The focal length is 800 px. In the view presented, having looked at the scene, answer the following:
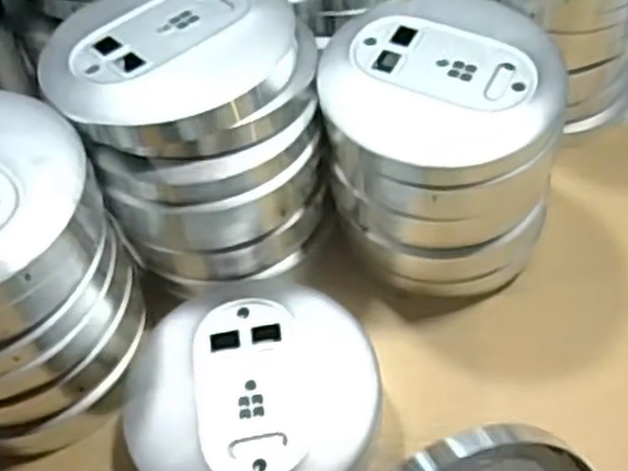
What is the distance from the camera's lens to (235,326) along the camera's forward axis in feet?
1.48

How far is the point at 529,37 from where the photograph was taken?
442 millimetres

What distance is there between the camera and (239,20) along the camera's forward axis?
442 mm

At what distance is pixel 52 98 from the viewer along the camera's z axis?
1.411 ft

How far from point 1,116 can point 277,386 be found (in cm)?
19.3

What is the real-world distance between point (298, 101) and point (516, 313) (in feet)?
0.62

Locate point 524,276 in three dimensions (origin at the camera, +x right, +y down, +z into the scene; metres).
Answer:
(0.140, 0.027, 0.509)

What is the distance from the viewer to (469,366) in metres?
0.48

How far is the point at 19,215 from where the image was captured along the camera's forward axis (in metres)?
0.38

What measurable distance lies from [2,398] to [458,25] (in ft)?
1.05

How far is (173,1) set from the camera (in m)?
0.46

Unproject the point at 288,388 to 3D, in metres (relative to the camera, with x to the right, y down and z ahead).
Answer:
(-0.011, 0.083, 0.429)

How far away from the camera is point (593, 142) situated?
0.57m

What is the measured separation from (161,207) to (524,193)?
209mm

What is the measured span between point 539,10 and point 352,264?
205 mm

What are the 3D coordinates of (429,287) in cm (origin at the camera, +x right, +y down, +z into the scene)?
(7.4, 3.3, 49.4)

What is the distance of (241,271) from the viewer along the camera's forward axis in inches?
19.79

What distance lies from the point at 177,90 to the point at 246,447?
188 millimetres
